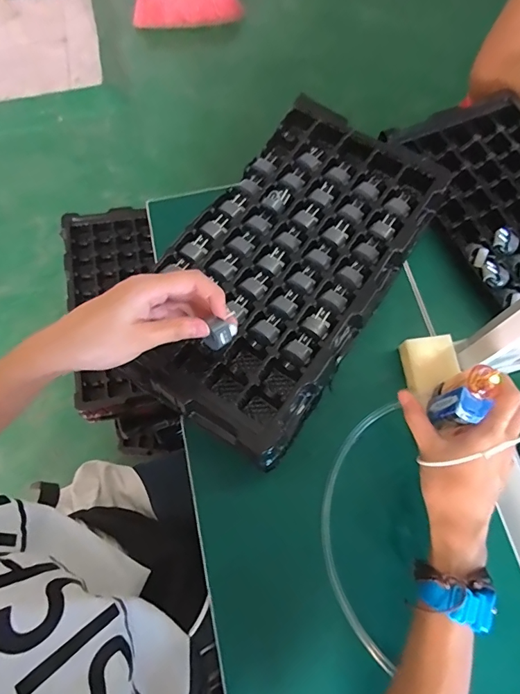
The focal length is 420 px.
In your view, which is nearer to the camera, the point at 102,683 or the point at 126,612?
the point at 102,683

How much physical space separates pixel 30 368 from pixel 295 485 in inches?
10.70

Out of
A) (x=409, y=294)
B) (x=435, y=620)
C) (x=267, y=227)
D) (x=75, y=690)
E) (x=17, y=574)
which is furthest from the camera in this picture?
(x=409, y=294)

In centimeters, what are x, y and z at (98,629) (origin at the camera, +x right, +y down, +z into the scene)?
(-9.7, 17.0, 25.2)

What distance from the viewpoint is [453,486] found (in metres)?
0.345

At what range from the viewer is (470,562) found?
33.2 centimetres

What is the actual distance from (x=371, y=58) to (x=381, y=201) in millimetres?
1782

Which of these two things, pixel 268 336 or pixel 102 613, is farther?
pixel 268 336

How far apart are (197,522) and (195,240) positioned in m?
0.290

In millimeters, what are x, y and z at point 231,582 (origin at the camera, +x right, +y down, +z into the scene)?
(-27, 228, 407)

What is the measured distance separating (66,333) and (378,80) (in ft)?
6.512

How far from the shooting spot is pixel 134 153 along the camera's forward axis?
1642 mm

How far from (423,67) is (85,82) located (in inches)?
57.47

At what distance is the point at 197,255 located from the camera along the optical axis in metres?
0.439

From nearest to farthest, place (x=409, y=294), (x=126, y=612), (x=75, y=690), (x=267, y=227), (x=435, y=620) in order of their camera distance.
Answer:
(x=75, y=690)
(x=126, y=612)
(x=435, y=620)
(x=267, y=227)
(x=409, y=294)

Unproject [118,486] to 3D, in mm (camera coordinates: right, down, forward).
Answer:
(-178, 175, 529)

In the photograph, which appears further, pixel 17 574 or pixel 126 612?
pixel 126 612

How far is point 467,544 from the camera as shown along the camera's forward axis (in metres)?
0.333

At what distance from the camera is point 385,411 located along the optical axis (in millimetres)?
440

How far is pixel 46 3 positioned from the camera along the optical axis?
1.864m

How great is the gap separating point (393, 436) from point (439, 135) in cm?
39.6

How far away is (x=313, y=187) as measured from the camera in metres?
0.454

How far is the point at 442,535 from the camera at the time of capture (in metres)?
0.337
